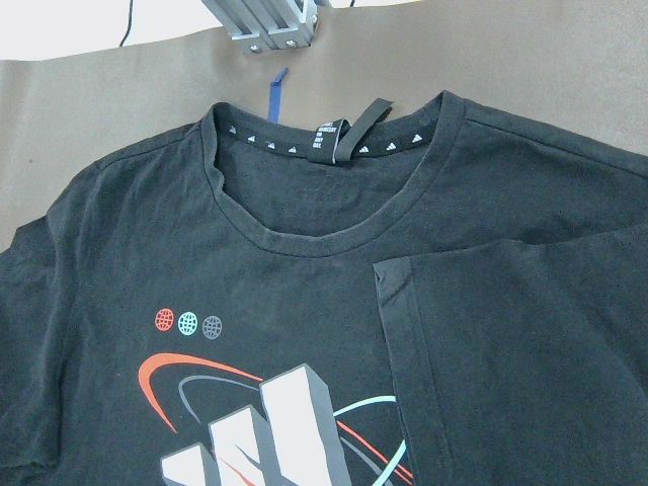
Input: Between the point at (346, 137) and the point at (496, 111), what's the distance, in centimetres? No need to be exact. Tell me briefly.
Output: Just about 10 cm.
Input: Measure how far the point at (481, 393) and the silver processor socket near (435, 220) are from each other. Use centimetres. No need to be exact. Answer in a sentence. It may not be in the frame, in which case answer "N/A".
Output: N/A
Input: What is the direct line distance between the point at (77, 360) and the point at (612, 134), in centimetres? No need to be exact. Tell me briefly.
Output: About 44 cm.
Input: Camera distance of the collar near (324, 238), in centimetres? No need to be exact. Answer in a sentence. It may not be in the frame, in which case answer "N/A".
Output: Its depth is about 34 cm.
